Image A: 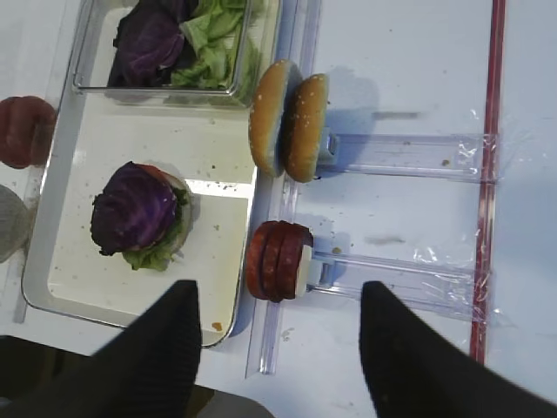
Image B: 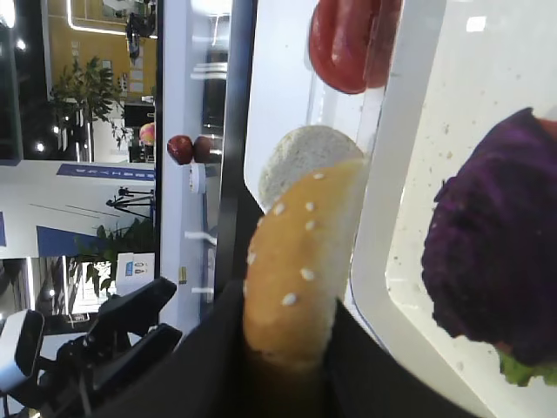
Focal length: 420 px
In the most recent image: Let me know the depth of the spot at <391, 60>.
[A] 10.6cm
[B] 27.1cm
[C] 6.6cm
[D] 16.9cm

B

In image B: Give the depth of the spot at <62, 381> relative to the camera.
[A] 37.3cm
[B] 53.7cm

A

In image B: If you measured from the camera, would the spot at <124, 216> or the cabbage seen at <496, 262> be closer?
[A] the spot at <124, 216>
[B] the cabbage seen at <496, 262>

B

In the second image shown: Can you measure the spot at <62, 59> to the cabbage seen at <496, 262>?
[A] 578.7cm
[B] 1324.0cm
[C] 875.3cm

A

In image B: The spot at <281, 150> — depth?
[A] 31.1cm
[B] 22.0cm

A

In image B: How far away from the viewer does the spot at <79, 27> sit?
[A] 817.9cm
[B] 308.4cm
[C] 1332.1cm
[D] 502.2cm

D

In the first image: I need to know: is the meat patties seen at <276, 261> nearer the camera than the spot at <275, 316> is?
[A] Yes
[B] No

A

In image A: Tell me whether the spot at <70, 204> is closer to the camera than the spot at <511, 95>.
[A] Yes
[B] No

B

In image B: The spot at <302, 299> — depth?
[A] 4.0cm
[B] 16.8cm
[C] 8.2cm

C

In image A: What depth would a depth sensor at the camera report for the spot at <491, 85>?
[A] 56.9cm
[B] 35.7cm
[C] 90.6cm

B

